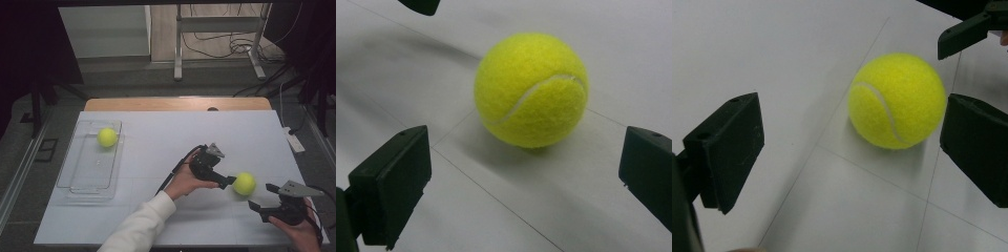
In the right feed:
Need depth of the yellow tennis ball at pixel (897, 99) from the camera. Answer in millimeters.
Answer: 132 mm.
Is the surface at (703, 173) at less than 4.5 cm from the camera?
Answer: No.
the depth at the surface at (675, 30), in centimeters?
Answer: 19.5 cm.
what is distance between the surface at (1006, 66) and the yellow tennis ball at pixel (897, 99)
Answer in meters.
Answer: 0.222 m.
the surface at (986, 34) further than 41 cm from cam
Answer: No.
